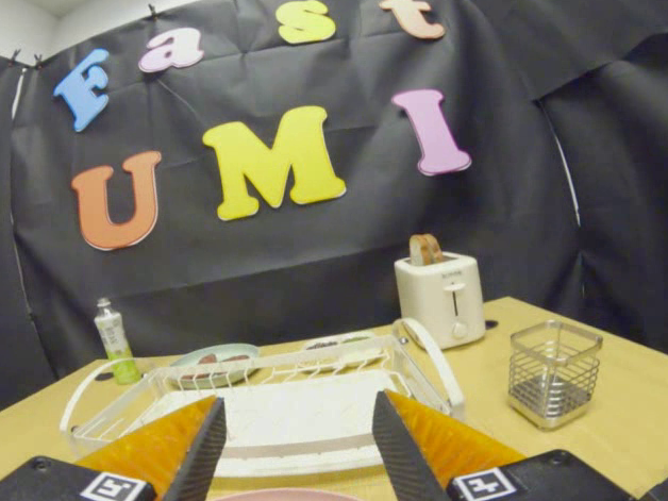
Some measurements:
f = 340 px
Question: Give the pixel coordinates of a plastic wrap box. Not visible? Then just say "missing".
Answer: missing

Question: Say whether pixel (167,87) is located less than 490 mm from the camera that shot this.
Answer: no

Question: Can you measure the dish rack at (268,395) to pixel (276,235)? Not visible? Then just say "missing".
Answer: 513 mm

